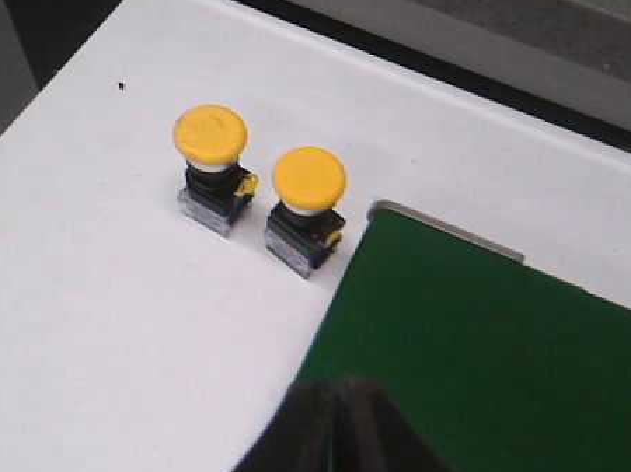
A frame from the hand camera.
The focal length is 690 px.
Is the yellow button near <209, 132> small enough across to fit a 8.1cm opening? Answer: yes
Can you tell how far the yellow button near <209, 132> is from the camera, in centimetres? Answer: 35.8cm
